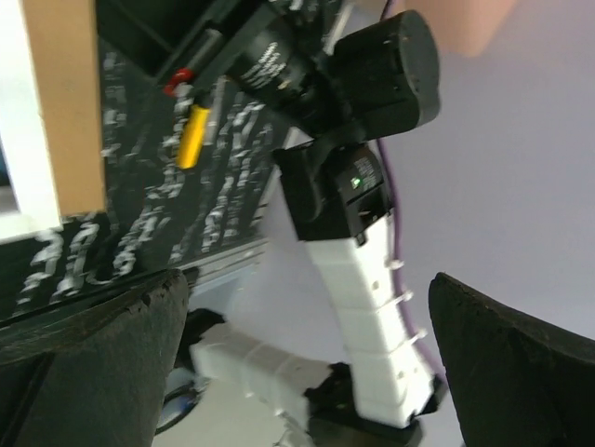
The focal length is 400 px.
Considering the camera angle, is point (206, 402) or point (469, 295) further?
point (206, 402)

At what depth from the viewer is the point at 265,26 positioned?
0.757ft

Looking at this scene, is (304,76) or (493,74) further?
(493,74)

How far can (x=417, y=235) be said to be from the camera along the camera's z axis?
2.233 feet

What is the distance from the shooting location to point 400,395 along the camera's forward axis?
34.7 cm

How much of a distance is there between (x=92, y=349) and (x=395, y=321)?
0.972ft

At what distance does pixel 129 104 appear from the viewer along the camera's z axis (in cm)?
41.0

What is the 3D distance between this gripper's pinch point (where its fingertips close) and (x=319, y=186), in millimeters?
155

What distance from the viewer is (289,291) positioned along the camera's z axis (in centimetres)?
86.5

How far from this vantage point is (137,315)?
107 millimetres

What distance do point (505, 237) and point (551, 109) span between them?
0.633 ft

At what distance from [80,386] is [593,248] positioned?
653 mm

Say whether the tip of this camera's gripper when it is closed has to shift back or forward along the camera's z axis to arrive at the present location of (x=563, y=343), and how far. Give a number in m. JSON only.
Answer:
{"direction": "back", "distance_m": 0.072}

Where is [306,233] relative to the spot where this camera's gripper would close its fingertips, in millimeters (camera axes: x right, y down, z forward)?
(4, -11, 174)

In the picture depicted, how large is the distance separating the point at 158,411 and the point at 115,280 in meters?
0.472

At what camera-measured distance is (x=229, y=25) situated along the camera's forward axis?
0.232m

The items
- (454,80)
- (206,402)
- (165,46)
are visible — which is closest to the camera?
(165,46)

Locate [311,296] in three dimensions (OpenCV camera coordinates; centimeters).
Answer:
(3.1, 15.2, 83.7)

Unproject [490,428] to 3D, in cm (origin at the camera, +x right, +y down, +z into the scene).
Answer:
(4.7, 5.0, 9.5)

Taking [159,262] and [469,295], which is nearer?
[469,295]

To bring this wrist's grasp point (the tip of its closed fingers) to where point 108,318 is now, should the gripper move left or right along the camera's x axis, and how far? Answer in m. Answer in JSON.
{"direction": "left", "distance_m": 0.049}

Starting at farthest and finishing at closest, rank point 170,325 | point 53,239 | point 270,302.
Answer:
point 270,302 > point 53,239 > point 170,325

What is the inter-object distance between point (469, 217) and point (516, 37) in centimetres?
26.4

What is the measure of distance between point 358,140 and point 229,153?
324 mm

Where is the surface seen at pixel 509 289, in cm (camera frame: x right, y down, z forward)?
(33.5, 10.3, 61.7)

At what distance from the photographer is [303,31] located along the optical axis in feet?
0.878

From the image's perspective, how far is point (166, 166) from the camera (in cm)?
50.2
